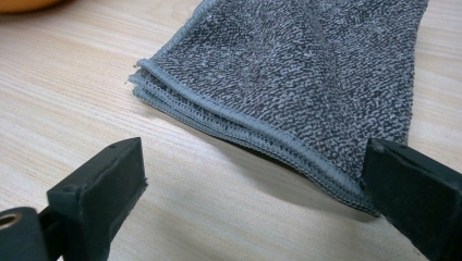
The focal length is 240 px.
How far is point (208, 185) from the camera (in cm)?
11.3
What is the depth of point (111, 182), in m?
0.07
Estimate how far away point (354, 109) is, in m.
0.10
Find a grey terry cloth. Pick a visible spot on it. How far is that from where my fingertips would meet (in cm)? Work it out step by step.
Where the fingertips would meet: at (249, 144), depth ≈ 11.2 cm
Grey terry cloth: at (282, 74), depth ≈ 11.4 cm
Ahead = object depth − fingertip depth = 11.4 − 11.2 = 0.2 cm
Right of the fingertips ≈ 1.6 cm
Down from the fingertips ≈ -3.3 cm
Total distance = √(ahead² + right² + down²) = √(0.2² + 1.6² + (-3.3)²) = 3.7 cm
